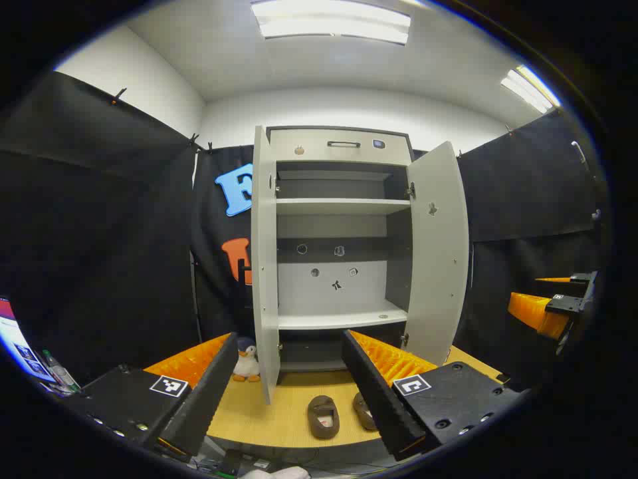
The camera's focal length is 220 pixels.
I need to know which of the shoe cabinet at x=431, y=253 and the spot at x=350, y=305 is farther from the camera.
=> the spot at x=350, y=305
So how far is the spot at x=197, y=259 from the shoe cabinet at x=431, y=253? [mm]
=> 1083 mm
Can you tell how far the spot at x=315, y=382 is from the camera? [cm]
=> 62 cm
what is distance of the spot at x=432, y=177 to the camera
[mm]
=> 538 mm
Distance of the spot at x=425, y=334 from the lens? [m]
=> 0.52 m
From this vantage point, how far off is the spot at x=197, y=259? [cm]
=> 101 cm
